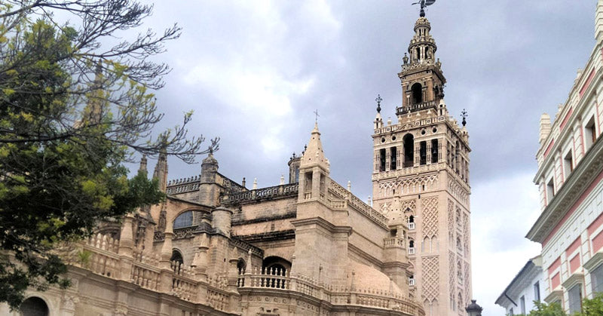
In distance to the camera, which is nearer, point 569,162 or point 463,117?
point 569,162

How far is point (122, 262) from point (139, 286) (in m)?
1.09

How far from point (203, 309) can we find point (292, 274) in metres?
5.75

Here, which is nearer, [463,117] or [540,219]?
[540,219]

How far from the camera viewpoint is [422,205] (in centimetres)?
5422

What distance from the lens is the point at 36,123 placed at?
11047 millimetres

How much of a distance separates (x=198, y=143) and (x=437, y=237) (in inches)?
1678

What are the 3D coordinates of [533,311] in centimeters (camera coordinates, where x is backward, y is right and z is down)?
(-1608, 540, 358)

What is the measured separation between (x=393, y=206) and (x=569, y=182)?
24.2 m

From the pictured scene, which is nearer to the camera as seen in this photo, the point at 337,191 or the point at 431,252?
the point at 337,191

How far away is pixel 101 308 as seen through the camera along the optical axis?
21.2 m

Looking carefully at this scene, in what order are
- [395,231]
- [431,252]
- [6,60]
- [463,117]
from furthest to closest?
[463,117] → [431,252] → [395,231] → [6,60]

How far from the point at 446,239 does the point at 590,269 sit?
36.0 metres

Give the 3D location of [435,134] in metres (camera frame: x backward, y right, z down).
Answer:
(-55.47, 10.76, -1.88)

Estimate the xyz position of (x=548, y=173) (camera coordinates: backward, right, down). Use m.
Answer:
(-21.50, 7.69, 0.49)

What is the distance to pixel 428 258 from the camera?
52.5 meters

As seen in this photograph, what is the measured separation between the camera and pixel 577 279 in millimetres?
17703

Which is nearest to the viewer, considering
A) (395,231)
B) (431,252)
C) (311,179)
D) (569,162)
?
(569,162)

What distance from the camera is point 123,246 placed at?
22.1 meters

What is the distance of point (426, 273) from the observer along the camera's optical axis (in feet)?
171

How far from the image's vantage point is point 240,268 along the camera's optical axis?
33.4 m

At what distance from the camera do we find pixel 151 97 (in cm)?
1181

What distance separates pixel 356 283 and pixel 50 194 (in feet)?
76.0
